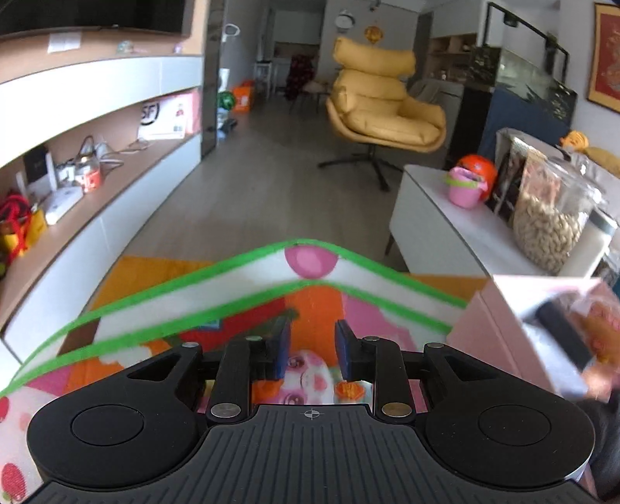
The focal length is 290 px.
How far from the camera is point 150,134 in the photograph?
1.405 metres

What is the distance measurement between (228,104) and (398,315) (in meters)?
2.366

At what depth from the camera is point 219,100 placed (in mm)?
2009

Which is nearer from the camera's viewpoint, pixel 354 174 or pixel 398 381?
pixel 398 381

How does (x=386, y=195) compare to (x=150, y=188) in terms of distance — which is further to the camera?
(x=386, y=195)

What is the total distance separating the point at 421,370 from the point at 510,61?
2340 mm

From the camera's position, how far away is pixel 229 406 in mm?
61

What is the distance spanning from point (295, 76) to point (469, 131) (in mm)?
2345

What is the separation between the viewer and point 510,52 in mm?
1272

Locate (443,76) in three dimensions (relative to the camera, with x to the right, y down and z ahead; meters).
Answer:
(1.935, -2.619, 3.325)

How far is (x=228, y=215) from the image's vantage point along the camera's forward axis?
1326mm

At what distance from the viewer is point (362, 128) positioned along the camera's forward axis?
4.774 feet

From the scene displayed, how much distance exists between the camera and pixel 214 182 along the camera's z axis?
160.8cm

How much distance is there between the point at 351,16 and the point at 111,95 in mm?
4862

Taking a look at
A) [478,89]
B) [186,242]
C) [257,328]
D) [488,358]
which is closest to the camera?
[488,358]

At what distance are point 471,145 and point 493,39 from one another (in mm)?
1963

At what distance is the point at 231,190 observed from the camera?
1534mm

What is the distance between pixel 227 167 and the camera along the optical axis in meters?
1.800

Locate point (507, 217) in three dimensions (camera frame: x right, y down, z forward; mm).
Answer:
(565, -109, 693)

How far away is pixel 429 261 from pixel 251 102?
3.553 meters

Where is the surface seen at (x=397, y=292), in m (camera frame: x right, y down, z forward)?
(0.074, 0.032, 0.238)

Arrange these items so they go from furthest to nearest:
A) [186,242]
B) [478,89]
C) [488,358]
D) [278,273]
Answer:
[478,89]
[186,242]
[278,273]
[488,358]
